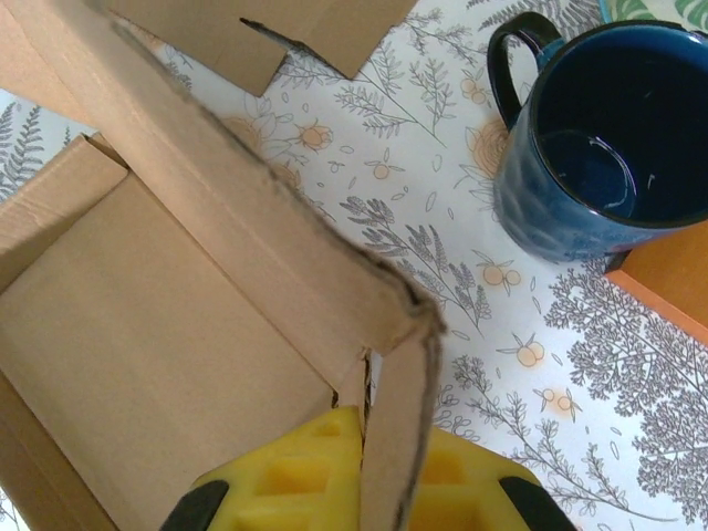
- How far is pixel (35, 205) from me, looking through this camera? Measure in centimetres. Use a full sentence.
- In this image, the depth of pixel (35, 205) is roughly 23.7 cm.
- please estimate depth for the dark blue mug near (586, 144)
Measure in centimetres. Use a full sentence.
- The camera is separated from the dark blue mug near (586, 144) by 24.3 cm.
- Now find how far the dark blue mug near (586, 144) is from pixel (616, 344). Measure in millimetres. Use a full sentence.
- Measured in 3D, the distance from pixel (616, 344) to the dark blue mug near (586, 144) is 113 mm.
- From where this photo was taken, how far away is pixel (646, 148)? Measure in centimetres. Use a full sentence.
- From the lens, pixel (646, 148) is about 21.4 cm away.
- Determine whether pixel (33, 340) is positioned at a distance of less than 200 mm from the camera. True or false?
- false
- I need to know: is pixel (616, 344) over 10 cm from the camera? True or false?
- true
